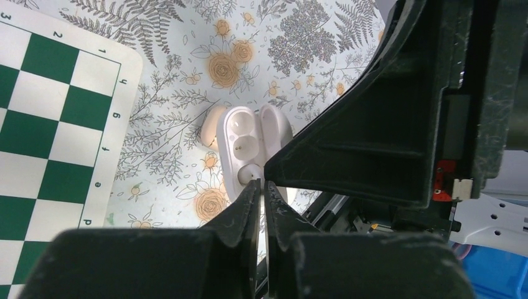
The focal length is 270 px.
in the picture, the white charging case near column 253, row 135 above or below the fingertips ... above
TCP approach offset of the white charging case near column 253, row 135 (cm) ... 3
